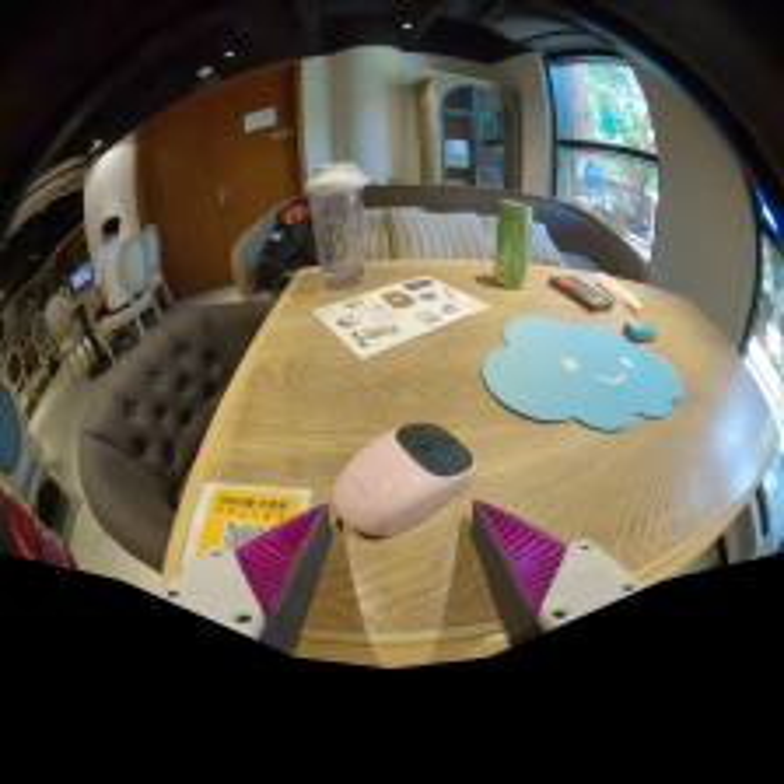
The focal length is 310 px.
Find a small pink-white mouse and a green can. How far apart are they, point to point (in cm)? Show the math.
Small pink-white mouse: pixel (411, 470), depth ≈ 19.4 cm
Green can: pixel (516, 218), depth ≈ 39.7 cm
Gap in the image plane ≈ 37.1 cm
Depth gap = 39.7 - 19.4 = 20.3 cm
Straight-line distance = sqrt(gap in the image plane^2 + depth gap^2) = sqrt(37.1^2 + 20.3^2) = 42.3 cm
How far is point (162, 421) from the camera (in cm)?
51.3
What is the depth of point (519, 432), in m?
0.251
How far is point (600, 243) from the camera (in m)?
1.156
